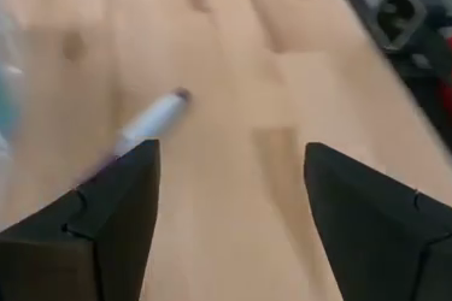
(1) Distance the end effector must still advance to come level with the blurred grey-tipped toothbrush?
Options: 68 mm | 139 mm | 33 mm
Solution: 139 mm
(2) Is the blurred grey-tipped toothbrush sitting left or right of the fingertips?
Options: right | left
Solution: left
